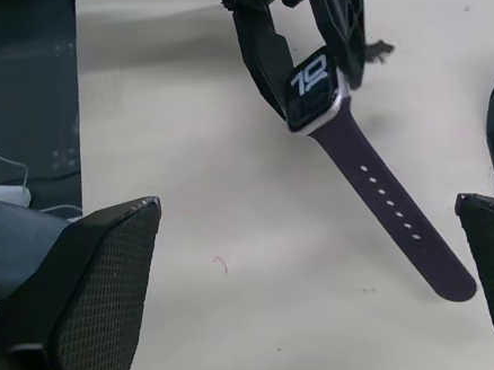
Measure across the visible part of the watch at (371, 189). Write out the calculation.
True span ≈ 12.2 cm
Edges: (295, 69), (438, 294)
Apparent span = sqrt((438 - 295)^2 + (294 - 69)^2) = 267 px
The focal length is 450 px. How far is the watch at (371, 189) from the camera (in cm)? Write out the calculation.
Distance from the camera = focal length * true span / apparent span = 450 * 12.2 / 267 = 20.6 cm
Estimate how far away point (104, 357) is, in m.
0.069
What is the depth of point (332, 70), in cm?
18.7
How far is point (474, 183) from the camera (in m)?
0.275
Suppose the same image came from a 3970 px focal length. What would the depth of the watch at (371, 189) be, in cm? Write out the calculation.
Distance from the camera = focal length * true span / apparent span = 3970 * 12.2 / 267 = 181.4 cm
